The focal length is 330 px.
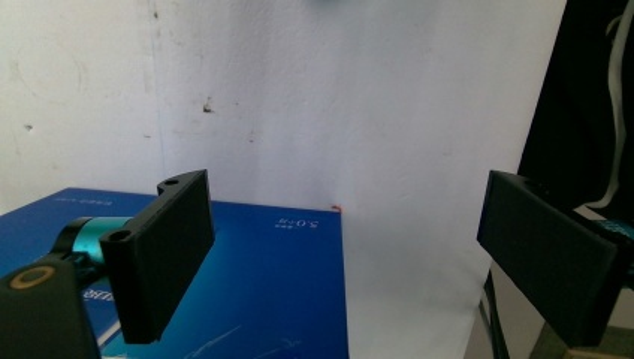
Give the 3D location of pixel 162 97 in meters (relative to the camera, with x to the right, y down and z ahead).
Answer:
(-0.124, -0.065, 0.258)

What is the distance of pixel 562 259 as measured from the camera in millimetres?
72

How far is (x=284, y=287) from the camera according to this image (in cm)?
18.3

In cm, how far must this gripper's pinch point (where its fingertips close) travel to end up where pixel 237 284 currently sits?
10.2

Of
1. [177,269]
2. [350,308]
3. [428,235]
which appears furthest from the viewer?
[350,308]

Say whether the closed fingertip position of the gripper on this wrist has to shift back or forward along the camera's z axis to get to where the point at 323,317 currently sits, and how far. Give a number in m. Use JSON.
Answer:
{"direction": "forward", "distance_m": 0.051}

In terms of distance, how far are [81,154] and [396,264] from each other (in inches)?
11.61

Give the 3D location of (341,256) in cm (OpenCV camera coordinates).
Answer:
(1.6, 5.2, 21.9)

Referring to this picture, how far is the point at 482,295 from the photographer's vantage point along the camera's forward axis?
1.020 feet

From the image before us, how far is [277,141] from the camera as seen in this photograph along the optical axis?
26.7 centimetres

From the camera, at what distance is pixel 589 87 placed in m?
0.32

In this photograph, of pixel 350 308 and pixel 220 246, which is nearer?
pixel 220 246

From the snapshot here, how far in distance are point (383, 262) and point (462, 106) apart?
0.15m

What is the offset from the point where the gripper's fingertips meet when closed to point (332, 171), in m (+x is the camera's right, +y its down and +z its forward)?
(0.003, -0.014, 0.160)

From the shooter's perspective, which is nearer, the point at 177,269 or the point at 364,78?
the point at 177,269

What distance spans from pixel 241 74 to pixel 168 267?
0.663ft

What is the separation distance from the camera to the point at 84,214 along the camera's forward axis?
0.792ft

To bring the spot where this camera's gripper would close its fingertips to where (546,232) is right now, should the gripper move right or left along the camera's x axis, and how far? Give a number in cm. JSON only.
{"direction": "right", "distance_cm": 4.5}

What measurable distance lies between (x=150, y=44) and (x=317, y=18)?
129mm

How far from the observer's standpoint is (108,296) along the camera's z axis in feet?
0.53

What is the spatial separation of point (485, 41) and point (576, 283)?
0.22 metres

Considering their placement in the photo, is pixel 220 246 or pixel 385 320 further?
pixel 385 320

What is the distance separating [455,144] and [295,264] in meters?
0.16

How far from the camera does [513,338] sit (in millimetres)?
1133

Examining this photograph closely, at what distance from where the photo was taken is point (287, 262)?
0.21 metres

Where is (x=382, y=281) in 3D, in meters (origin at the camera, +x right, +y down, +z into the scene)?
(0.062, 0.097, 0.308)

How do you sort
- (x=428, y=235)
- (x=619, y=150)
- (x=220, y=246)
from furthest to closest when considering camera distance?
1. (x=619, y=150)
2. (x=428, y=235)
3. (x=220, y=246)
